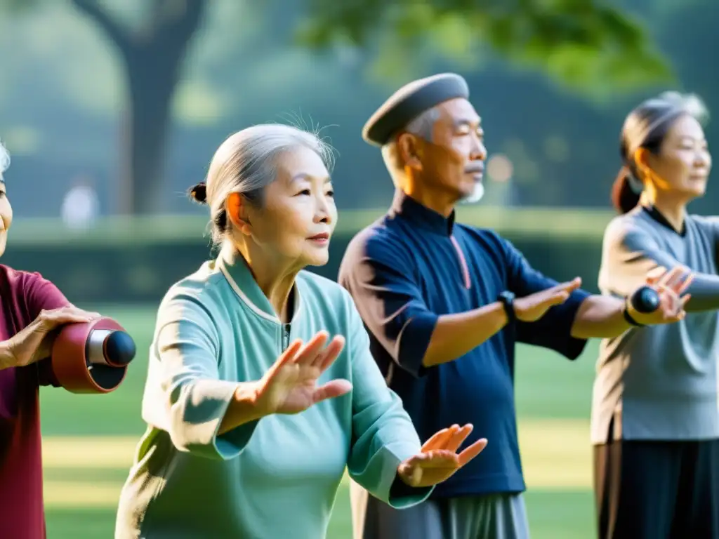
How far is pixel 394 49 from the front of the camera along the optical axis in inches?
2064

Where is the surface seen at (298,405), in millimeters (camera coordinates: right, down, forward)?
(-107, 240, 5089)

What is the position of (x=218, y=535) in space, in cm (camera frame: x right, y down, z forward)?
(-28, 53, 571)

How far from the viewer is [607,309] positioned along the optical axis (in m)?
8.07

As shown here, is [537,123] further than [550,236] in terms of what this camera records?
Yes

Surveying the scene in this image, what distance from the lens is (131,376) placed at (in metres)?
25.9

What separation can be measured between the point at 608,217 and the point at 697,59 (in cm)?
1397

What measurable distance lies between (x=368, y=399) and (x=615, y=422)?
137 inches

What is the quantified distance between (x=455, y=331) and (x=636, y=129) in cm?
262

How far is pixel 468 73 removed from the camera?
60.0 metres

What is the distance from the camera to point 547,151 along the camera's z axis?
5950 cm

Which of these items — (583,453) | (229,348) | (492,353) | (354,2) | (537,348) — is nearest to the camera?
(229,348)

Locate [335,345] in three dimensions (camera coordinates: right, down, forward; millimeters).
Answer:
(-42, 135, 5097)

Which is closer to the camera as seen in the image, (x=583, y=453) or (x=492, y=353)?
(x=492, y=353)

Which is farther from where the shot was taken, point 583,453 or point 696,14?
point 696,14

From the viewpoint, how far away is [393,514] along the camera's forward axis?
25.0 ft

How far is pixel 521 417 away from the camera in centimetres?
2094

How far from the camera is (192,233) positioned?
41018 millimetres

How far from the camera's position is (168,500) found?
18.9 feet

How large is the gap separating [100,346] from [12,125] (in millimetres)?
57463

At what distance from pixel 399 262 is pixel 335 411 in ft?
6.37

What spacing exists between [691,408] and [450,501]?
1911 mm

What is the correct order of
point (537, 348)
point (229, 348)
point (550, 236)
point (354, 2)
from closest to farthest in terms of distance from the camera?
point (229, 348) → point (537, 348) → point (550, 236) → point (354, 2)
